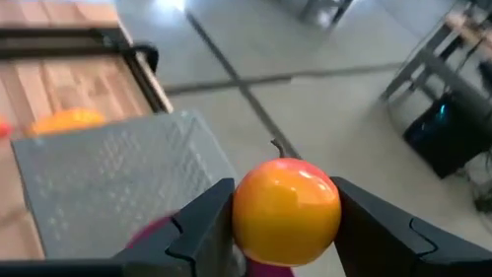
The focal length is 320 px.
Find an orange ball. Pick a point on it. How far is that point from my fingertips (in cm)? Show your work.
Where the fingertips would meet: pixel (289, 195), depth ≈ 10.9 cm
Orange ball: pixel (286, 199), depth ≈ 8.6 cm
Ahead = object depth - fingertip depth = 8.6 - 10.9 = -2.3 cm
Right of the fingertips ≈ -0.3 cm
Down from the fingertips ≈ -0.3 cm
Total distance = √(ahead² + right² + down²) = √((-2.3)² + (-0.3)² + (-0.3)²) = 2.3 cm
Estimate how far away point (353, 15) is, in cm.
387.6
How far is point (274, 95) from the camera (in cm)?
224.5
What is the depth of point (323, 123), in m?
2.263
